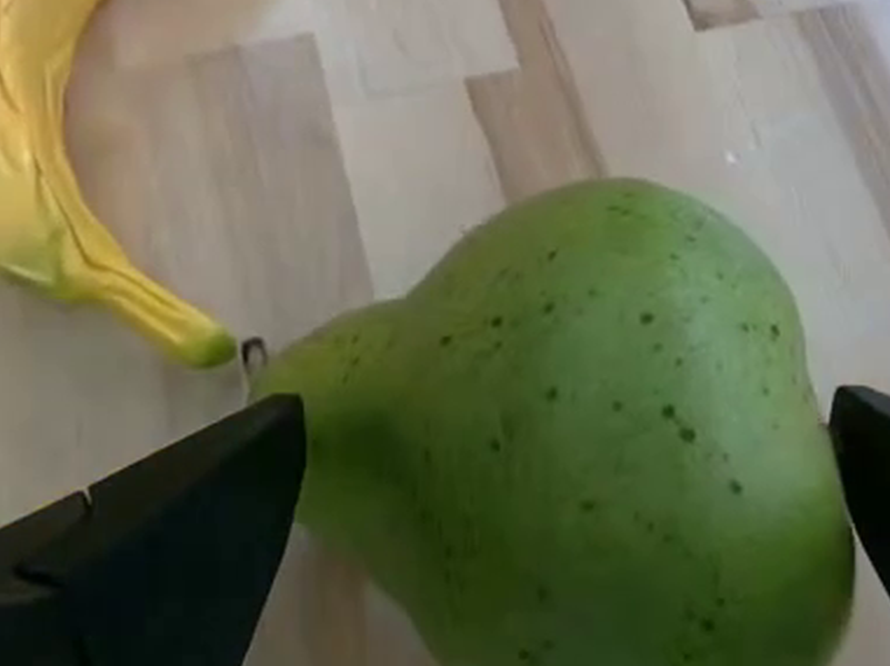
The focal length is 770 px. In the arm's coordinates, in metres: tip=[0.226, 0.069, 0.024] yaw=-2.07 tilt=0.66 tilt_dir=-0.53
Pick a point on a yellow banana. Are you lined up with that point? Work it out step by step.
Yellow banana: pixel (17, 111)
Going straight down, the gripper lands at: (588, 434)
Offset right in the picture ≈ -0.101 m
Offset up in the picture ≈ 0.059 m
Picture right, in the arm's axes = (cos(yaw), sin(yaw)) = (cos(-2.07), sin(-2.07)) = (-0.479, -0.878)
Picture up, in the arm's axes = (-sin(yaw), cos(yaw)) = (0.878, -0.479)
Move = offset right × picture right + offset up × picture up = -0.101 × (-0.479, -0.878) + 0.059 × (0.878, -0.479) = (0.100, 0.060) m
Goal = tip + move = (0.226, 0.069) + (0.100, 0.060) = (0.326, 0.129) m
Length of the move = √(0.100² + 0.060²) = 0.117 m
Lined up (within 0.02 m)? 0.117 ≥ 0.02, so no
